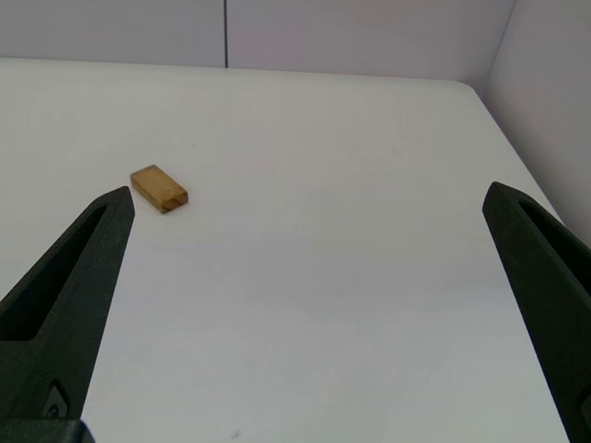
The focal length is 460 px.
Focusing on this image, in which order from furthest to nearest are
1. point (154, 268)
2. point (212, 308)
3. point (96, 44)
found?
point (96, 44) > point (154, 268) > point (212, 308)

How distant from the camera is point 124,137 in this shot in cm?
49.1

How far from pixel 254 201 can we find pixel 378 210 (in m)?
0.112

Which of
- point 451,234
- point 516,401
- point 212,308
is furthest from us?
point 451,234

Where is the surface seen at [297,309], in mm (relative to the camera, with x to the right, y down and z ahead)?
(1, 62, 321)

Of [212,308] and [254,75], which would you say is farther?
[254,75]

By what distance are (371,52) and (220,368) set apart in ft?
1.679

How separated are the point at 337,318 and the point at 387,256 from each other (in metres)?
0.078

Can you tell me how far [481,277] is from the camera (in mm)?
359

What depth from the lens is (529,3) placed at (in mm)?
572

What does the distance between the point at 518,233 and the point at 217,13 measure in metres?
0.595

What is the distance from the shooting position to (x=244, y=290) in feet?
1.086

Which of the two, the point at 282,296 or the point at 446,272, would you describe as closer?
the point at 282,296

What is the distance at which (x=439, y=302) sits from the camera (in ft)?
1.099

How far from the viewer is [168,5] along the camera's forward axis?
0.602m

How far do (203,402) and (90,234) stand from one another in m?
0.191

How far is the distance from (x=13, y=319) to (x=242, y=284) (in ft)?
0.851

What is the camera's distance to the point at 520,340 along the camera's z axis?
31.3 centimetres

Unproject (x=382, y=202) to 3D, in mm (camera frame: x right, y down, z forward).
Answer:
(79, -17, 425)

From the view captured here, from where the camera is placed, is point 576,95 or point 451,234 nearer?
point 451,234

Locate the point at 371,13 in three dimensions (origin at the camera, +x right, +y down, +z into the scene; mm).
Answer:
(100, -276, 609)

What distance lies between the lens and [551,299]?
0.097 meters

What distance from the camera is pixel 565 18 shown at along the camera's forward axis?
49.8 centimetres
